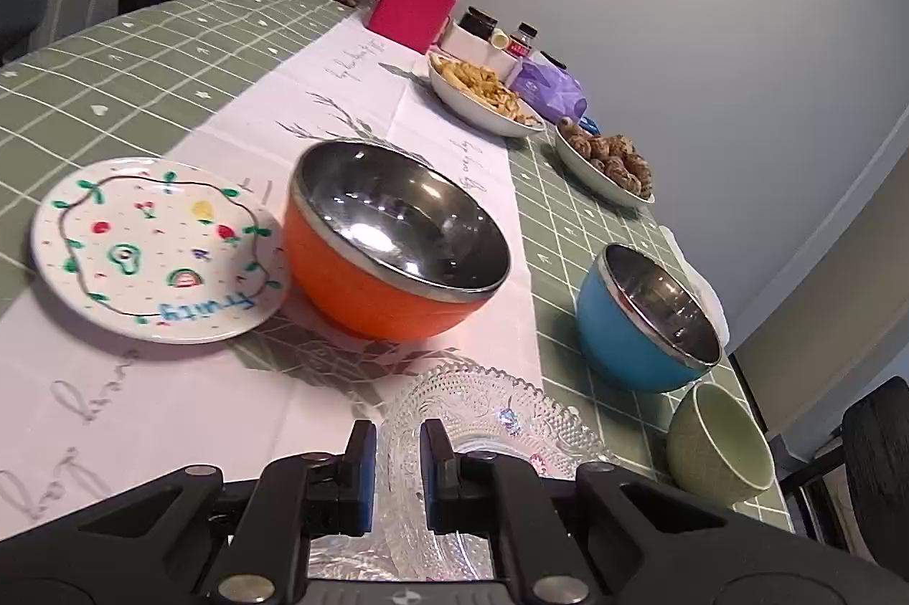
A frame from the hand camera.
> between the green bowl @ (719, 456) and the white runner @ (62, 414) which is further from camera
The green bowl.
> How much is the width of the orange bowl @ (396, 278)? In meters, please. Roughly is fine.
About 0.11 metres.
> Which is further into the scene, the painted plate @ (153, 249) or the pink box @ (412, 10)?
The pink box.
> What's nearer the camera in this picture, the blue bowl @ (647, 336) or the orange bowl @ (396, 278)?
The orange bowl.
